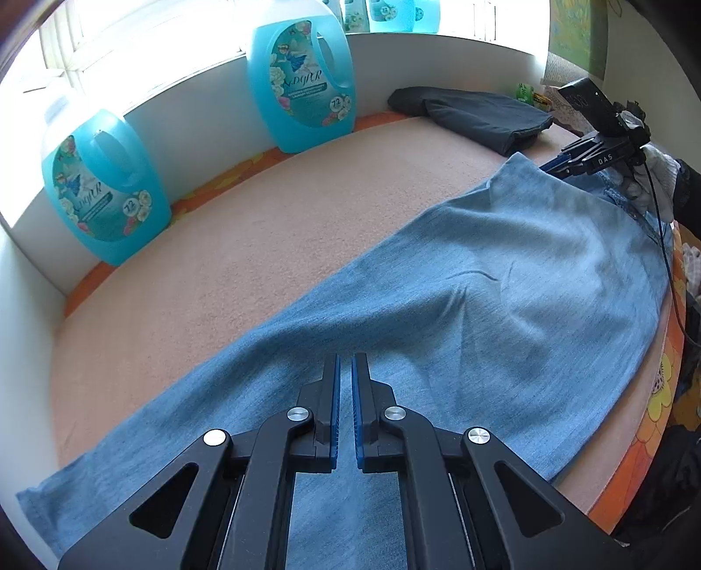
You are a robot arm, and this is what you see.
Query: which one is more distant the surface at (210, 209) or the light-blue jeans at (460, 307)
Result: surface at (210, 209)
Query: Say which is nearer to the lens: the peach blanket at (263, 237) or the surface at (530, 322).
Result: surface at (530, 322)
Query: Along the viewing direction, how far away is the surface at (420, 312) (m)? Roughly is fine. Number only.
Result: 0.16
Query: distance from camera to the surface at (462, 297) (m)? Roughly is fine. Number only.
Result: 0.15
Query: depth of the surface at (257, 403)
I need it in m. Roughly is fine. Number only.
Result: 0.14
